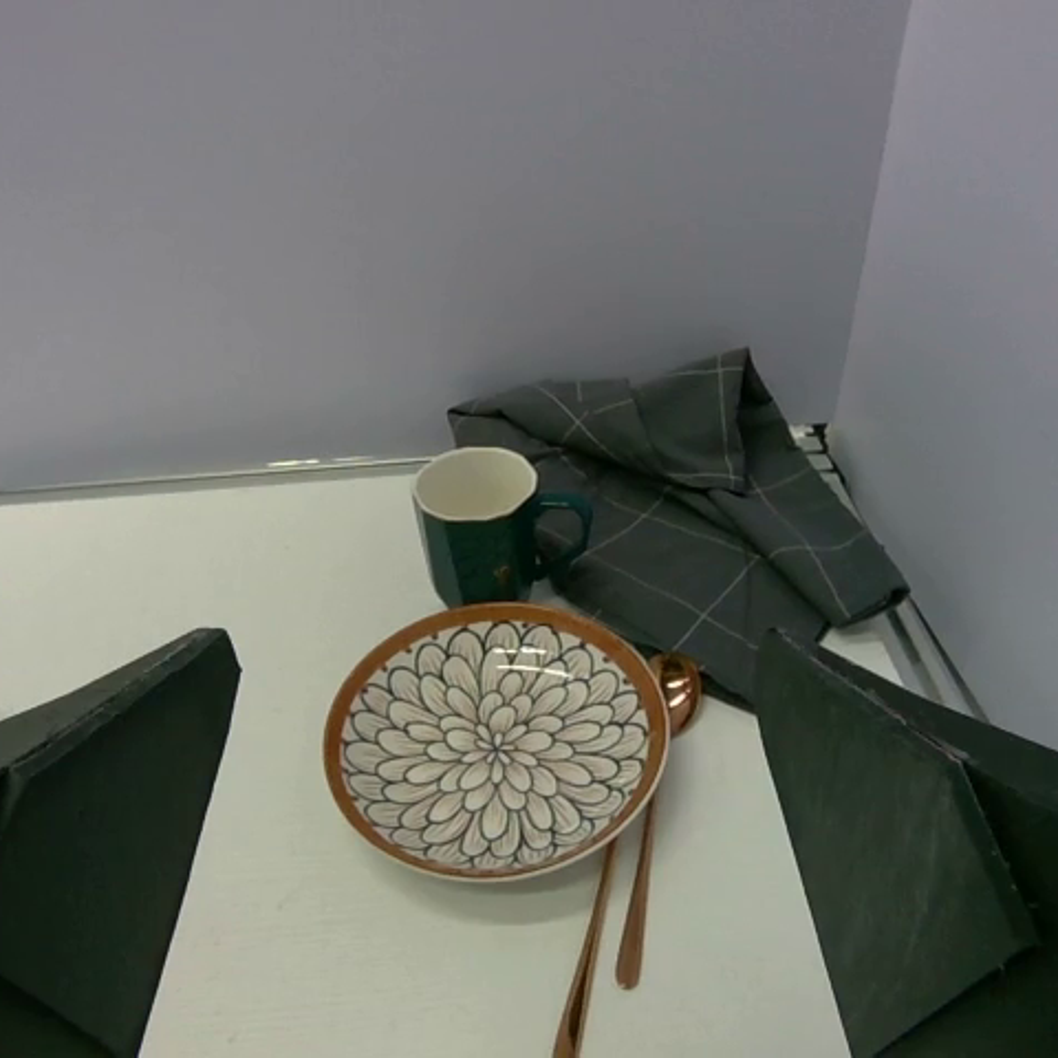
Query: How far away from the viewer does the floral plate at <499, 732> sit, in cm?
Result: 54.2 centimeters
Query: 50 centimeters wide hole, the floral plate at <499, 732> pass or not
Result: yes
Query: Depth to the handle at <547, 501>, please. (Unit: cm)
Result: 57.6 centimeters
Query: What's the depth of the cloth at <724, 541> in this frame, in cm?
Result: 67.2 centimeters
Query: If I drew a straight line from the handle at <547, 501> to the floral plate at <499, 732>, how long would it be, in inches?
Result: 6.0 inches
